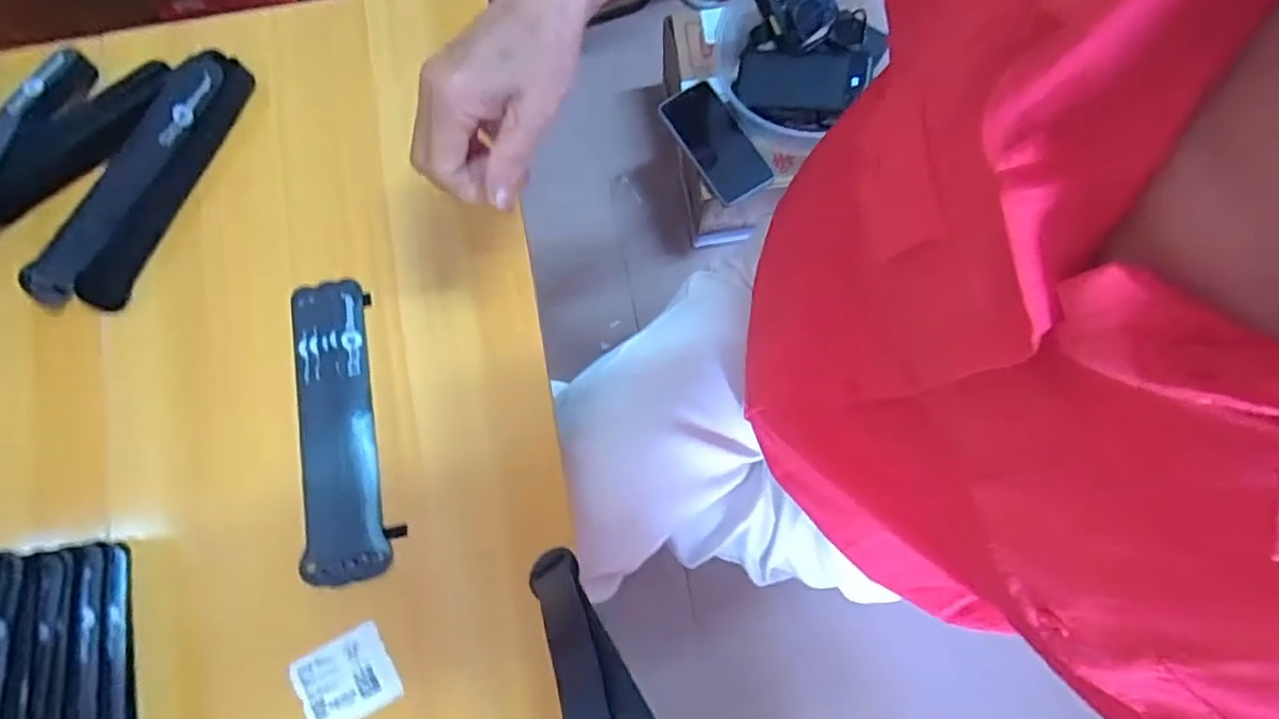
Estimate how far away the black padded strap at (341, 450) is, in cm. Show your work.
Endpoints: (345, 278), (354, 582)
True size: about 20.4 cm
Size in the image = sqrt((354 - 345)^2 + (582 - 278)^2) = 304 px
Focal length: about 660 px
Depth = focal length * true size / size in the image = 660 * 20.4 / 304 = 44.3 cm
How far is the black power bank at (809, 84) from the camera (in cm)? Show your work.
Endpoints: (736, 79), (868, 82)
True size: about 15.8 cm
Size in the image = sqrt((868 - 736)^2 + (82 - 79)^2) = 132 px
Depth = focal length * true size / size in the image = 660 * 15.8 / 132 = 79.0 cm
